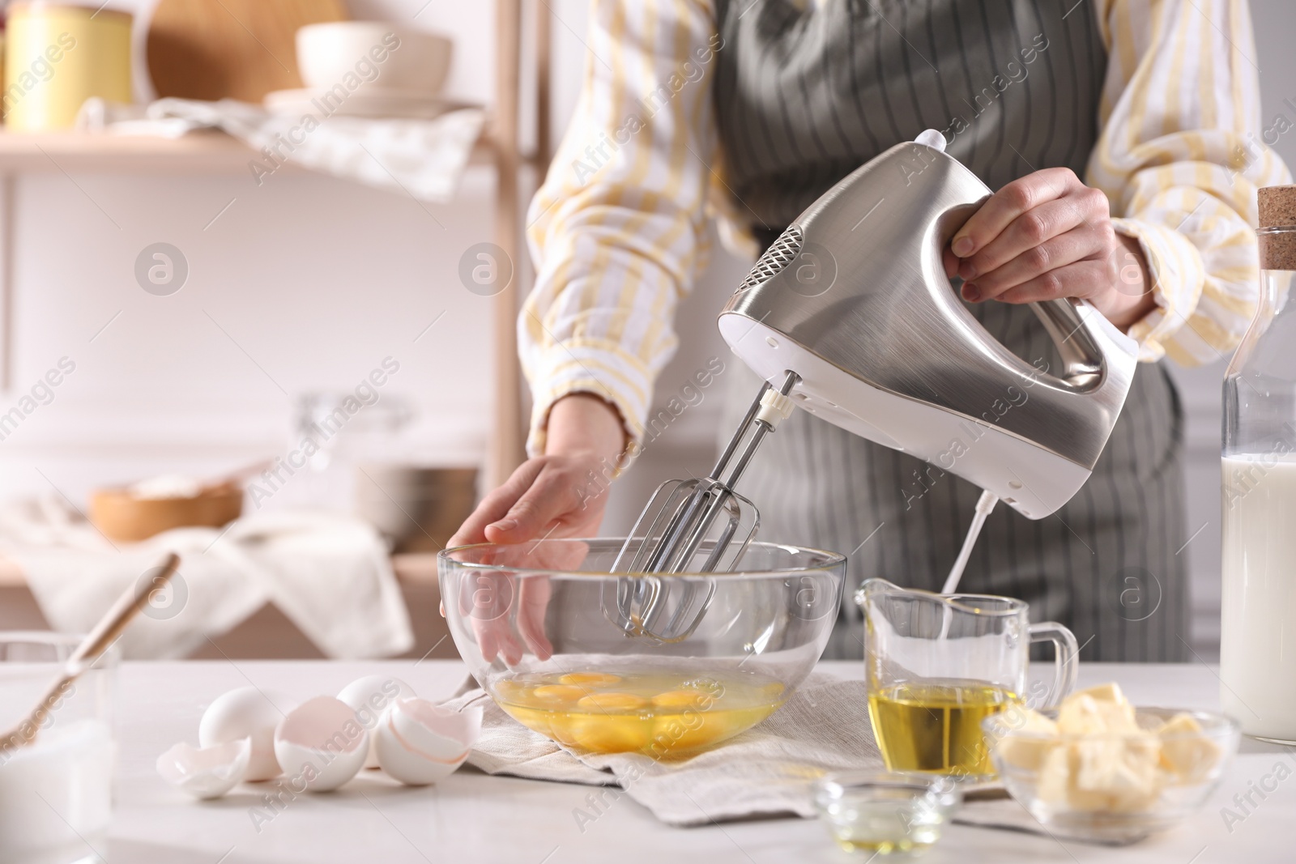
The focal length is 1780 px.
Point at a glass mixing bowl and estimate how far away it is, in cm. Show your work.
Pixel: (637, 639)
Endpoints: (450, 631), (823, 643)
Size in the image = √((823 − 450)² + (643 − 631)²) = 373 px
Physical size ≈ 18.8 cm
Depth = focal length × physical size / size in the image = 1780 × 18.8 / 373 = 89.7 cm
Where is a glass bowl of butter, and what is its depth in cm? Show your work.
Pixel: (1111, 762)
Endpoints: (991, 759), (1228, 764)
Size in the image = √((1228 − 991)² + (764 − 759)²) = 237 px
Physical size ≈ 10.3 cm
Depth = focal length × physical size / size in the image = 1780 × 10.3 / 237 = 77.4 cm
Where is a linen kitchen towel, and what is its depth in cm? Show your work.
Pixel: (714, 771)
Endpoints: (470, 763), (878, 751)
Size in the image = √((878 − 470)² + (763 − 751)²) = 408 px
Physical size ≈ 20.6 cm
Depth = focal length × physical size / size in the image = 1780 × 20.6 / 408 = 89.9 cm
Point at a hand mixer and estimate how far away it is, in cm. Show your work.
Pixel: (884, 375)
Endpoints: (604, 608), (1086, 304)
Size in the image = √((1086 − 604)² + (608 − 304)²) = 570 px
Physical size ≈ 28.7 cm
Depth = focal length × physical size / size in the image = 1780 × 28.7 / 570 = 89.6 cm
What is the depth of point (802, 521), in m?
1.440
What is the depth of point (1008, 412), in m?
0.896
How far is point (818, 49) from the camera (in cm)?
135.1
